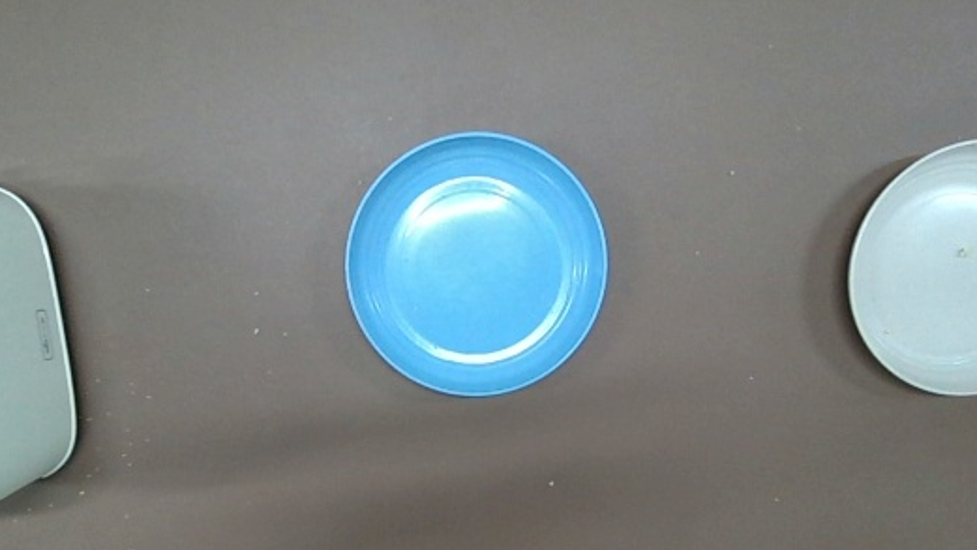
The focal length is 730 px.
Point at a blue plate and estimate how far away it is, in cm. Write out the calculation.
Pixel: (475, 261)
Edges: (477, 134), (477, 395)
Size in the image = 395 - 134 = 261 px
Physical size ~ 19.8 cm
Distance from the camera = focal length * physical size / size in the image = 730 * 19.8 / 261 = 55.4 cm
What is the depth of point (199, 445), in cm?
59.2
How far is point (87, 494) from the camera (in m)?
0.596
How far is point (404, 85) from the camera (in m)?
0.552
